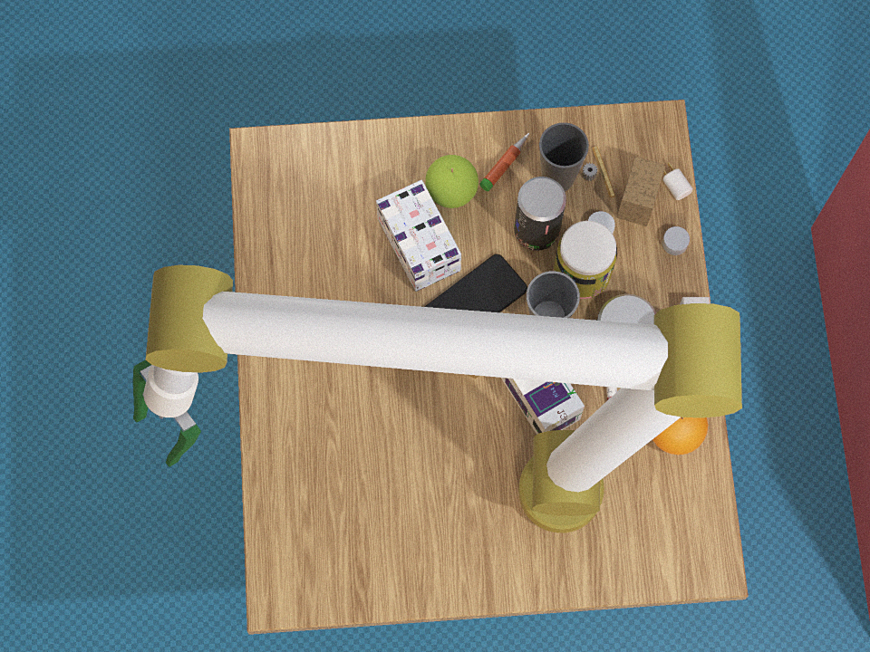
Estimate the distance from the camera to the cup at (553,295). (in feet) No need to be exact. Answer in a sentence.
It's about 8 feet away.

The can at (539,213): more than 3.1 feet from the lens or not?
Yes.

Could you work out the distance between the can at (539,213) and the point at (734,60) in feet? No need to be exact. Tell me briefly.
roughly 3 feet

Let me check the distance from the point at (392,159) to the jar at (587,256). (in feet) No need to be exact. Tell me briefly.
Somewhere around 1 foot.

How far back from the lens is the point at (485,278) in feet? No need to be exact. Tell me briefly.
Maybe 8 feet.

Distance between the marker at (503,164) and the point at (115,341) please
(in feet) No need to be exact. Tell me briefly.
About 3 feet.

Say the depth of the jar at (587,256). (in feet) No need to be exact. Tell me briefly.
7 feet from the camera.

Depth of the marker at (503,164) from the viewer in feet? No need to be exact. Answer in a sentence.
It's 8 feet away.

